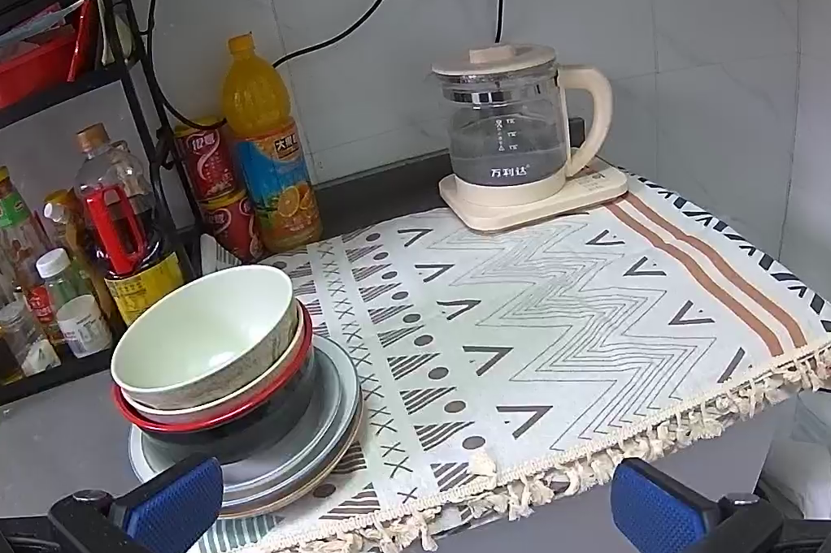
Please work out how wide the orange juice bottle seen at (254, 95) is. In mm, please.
Maybe 73 millimetres.
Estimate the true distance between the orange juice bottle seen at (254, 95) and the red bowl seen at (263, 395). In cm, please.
Close to 40.4 centimetres.
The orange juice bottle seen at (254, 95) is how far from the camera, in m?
The orange juice bottle seen at (254, 95) sits about 0.632 metres away.
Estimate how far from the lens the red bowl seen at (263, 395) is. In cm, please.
It's roughly 37.3 centimetres from the lens.
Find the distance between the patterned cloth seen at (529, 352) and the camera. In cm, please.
Estimated at 51.4 centimetres.
